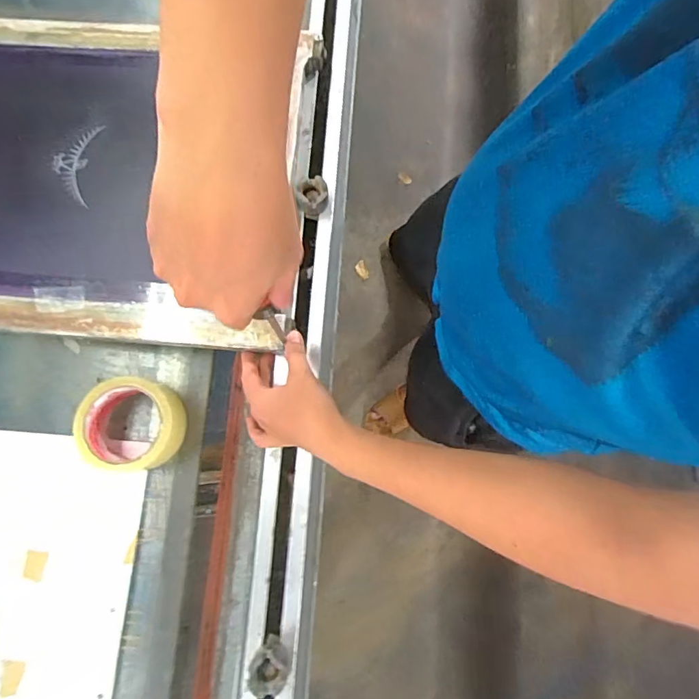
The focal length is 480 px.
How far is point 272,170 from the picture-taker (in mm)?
220

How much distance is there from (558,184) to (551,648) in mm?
1380

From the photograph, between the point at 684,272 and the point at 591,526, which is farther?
the point at 591,526

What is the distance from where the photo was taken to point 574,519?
316 millimetres

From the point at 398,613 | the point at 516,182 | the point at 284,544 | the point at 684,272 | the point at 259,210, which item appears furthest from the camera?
the point at 398,613

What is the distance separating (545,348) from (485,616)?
47.93 inches

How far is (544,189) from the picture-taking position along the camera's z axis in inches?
10.14

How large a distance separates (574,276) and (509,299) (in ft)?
0.19

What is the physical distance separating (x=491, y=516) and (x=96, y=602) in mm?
419

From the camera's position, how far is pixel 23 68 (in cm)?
56.3

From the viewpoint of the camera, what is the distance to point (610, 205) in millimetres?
217

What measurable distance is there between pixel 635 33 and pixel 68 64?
62.7 cm

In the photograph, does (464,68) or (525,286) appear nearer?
(525,286)

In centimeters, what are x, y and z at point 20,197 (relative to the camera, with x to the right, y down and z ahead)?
(-37.7, -17.5, 54.1)

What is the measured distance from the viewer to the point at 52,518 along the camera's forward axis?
1.696 feet

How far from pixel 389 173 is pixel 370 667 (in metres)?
1.29

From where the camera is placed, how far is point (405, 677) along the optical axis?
3.929ft

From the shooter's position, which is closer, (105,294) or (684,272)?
(684,272)

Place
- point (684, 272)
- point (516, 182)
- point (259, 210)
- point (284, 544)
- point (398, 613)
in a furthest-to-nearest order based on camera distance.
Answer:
point (398, 613) → point (284, 544) → point (516, 182) → point (259, 210) → point (684, 272)

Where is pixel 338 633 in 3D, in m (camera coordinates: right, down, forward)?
(-0.027, 0.704, 1.203)

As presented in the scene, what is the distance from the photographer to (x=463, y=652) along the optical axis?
1.24m

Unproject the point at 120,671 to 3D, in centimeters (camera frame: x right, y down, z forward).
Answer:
(-23.1, 32.5, 49.2)

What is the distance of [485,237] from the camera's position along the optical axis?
0.31m
